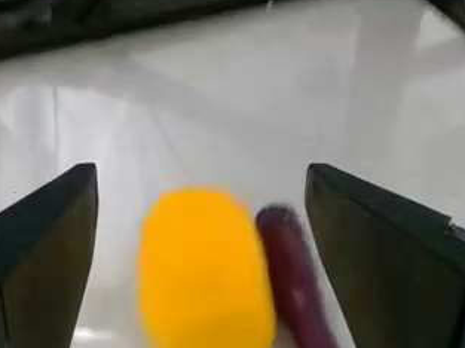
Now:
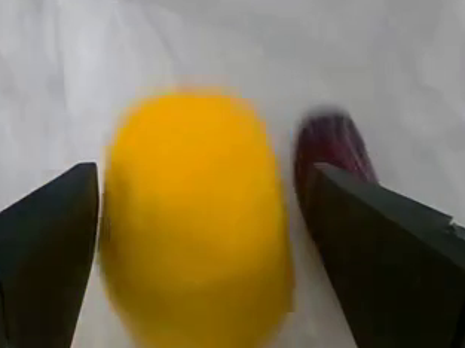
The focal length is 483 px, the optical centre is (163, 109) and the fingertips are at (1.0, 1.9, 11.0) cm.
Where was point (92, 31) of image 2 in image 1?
[103, 129]
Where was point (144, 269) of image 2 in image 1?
[148, 317]
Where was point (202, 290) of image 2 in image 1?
[199, 326]
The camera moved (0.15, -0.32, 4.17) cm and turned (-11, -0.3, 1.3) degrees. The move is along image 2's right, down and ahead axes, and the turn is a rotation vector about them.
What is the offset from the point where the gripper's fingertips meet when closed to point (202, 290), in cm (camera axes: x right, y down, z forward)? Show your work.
In image 1: (199, 326)
Lens distortion: small
With the camera's turn undone = (199, 326) rotated by (11, 0.3, -1.3) degrees = (203, 221)
Disparity in y = 221 - 290 = -69 px
Pixels from centre = 221 - 109 = 112 px
Depth = (focal length * move down - pixels from centre * move ahead) / disparity = (483 * (-0.32) - 112 * 4.17) / (-69) = (-154.56 - 467.04) / (-69) = -621.6 / (-69) = 9.0 cm
Right of the camera = (x - centre x) * depth / focal length = (202 - 163) * 9.0 / 483 = 0.7 cm
Down from the camera = (y - centre y) * depth / focal length = (290 - 109) * 9.0 / 483 = 3.4 cm
Offset = (right, down, depth) - fingertips = (0.7, 3.4, 9.0) - (1.0, 1.9, 11.0) = (-0.3, 1.5, -2.0) cm
Between the fingers? yes
